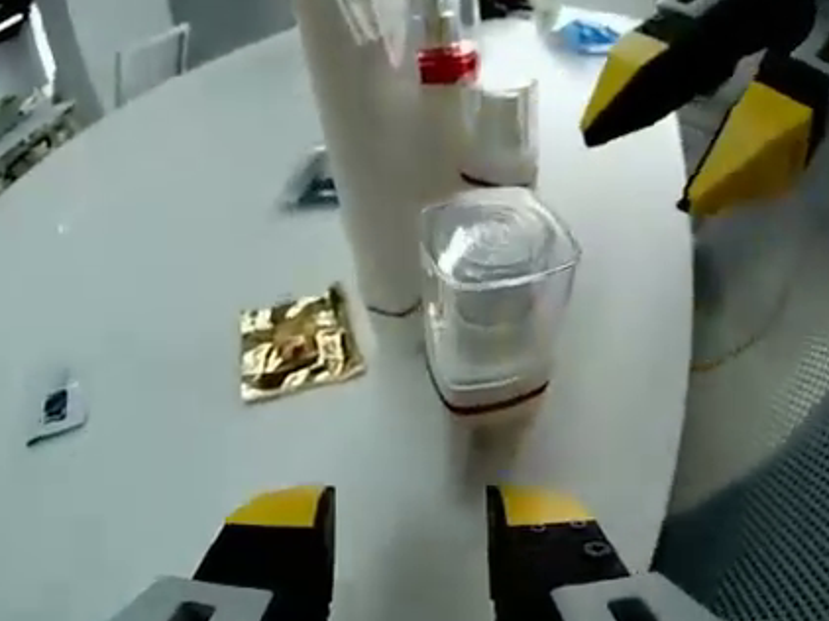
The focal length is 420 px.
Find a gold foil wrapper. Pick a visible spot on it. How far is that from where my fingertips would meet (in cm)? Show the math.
Where the fingertips would meet: pixel (388, 470), depth ~ 12.4 cm
Gold foil wrapper: pixel (301, 346), depth ~ 21.3 cm
Ahead = object depth - fingertip depth = 21.3 - 12.4 = 8.9 cm
Right of the fingertips ~ -4.7 cm
Down from the fingertips ~ -3.1 cm
Distance = sqrt(ahead**2 + right**2 + down**2) = sqrt(8.9**2 + (-4.7)**2 + (-3.1)**2) = 10.5 cm
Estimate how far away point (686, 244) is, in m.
0.24
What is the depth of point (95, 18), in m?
1.45
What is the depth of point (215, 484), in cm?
16.3
